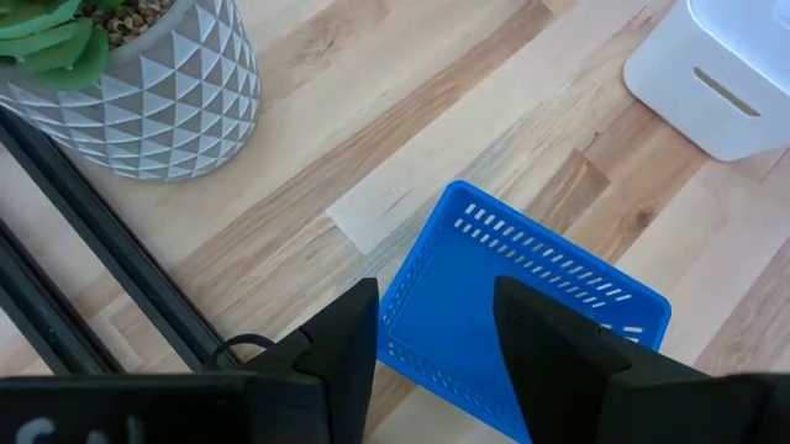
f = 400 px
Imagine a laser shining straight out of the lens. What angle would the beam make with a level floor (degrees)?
75
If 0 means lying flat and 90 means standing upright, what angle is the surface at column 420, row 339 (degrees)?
2
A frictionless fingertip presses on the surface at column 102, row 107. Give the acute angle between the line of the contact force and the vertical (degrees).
90
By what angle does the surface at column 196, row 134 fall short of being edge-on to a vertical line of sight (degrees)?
0
